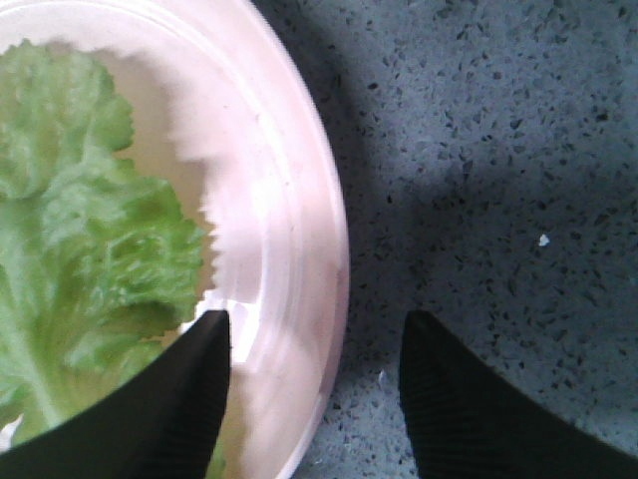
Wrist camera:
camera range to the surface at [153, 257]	5.8 in
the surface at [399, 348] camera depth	5.7 in
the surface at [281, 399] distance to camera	5.5 in
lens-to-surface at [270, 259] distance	5.6 in
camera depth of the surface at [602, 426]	5.3 in
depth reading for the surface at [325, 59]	5.5 in
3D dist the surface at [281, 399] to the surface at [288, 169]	2.6 in
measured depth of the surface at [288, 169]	5.2 in
